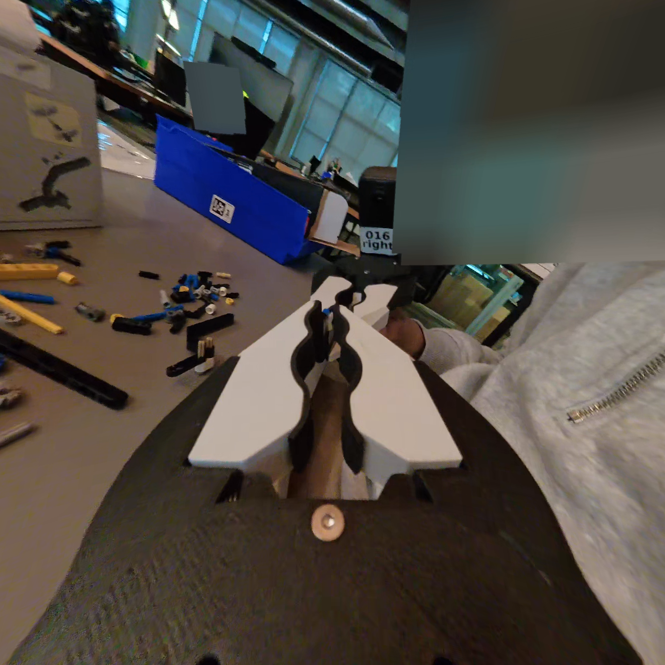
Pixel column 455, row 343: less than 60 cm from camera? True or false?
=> True.
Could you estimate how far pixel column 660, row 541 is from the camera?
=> Approximately 10.2 cm.
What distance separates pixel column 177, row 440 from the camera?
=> Approximately 6.8 cm.
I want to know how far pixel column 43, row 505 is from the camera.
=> Approximately 11.2 cm.
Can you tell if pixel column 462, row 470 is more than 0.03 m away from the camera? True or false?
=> True.
